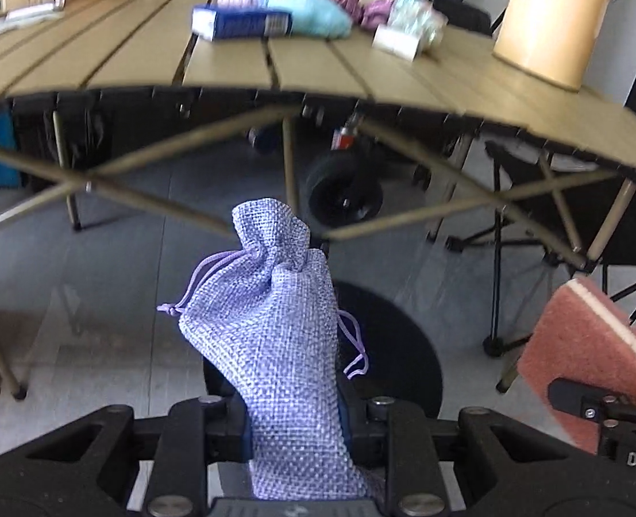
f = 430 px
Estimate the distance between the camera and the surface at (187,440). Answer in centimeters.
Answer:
The camera is 7.7 centimeters from the surface at (187,440).
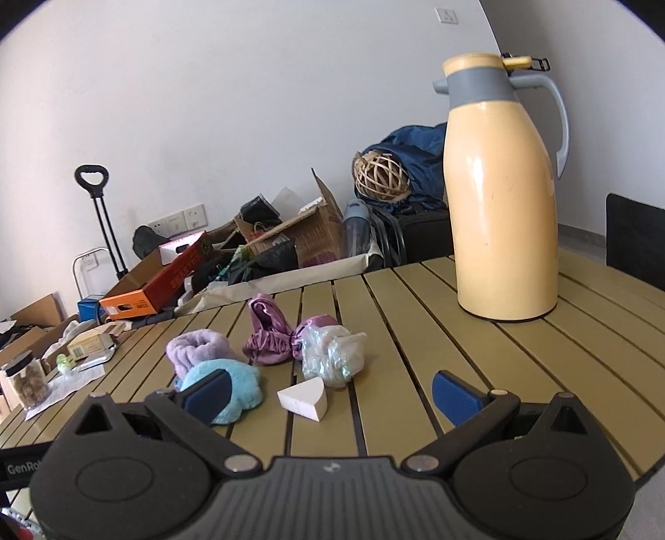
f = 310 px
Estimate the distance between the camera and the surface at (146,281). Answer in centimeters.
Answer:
The camera is 86.8 centimeters from the surface at (146,281).
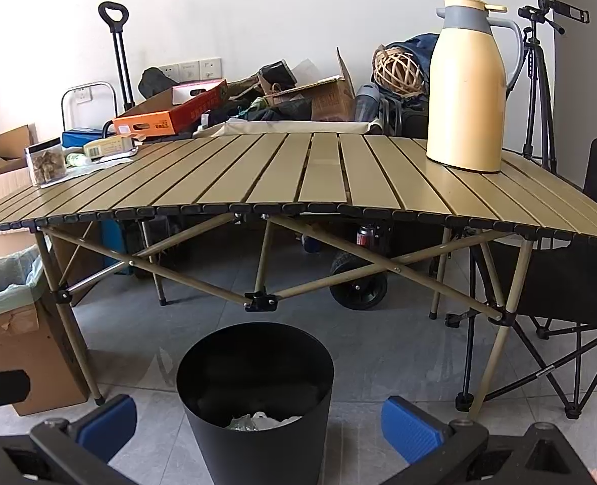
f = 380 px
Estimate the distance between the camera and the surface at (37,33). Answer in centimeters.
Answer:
The camera is 124.1 centimeters from the surface at (37,33).
